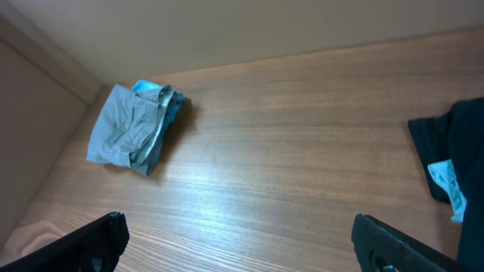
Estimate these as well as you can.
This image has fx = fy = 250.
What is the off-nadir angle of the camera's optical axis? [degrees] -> 39
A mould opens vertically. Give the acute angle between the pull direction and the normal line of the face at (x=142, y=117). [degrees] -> 33
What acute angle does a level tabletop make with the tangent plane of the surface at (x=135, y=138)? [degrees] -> 8
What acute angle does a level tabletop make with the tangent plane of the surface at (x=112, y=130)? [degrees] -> 27
